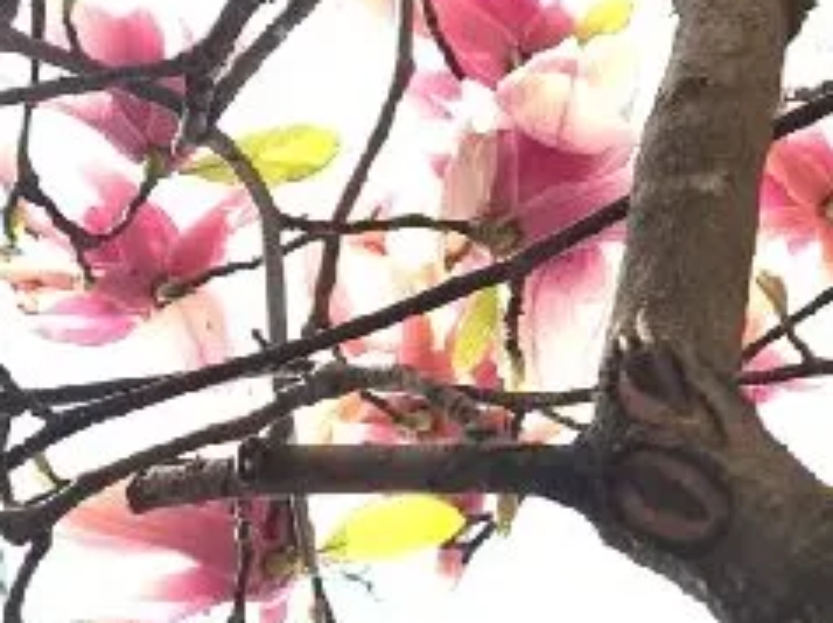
Operator: What is the distance between the camera and the knot on branch at <663, 446>? Reply in plain English.
Robot: Maybe 0.84 m.
Operator: In this image, is the spot at pixel <134, 316> over 3 m away from the camera? True or false?
Robot: False.
Operator: What depth would a depth sensor at the camera report for the spot at pixel <173, 568>? Reply in plain English.
Robot: I'd estimate 1.32 m.
Operator: If I'm looking through this camera, how far away is the spot at pixel <78, 246>? Reply in plain English.
Robot: Somewhere near 1.40 m.
Operator: For this image, determine the depth of the spot at pixel <197, 558>. Reply in plain English.
Robot: Estimated at 1.32 m.
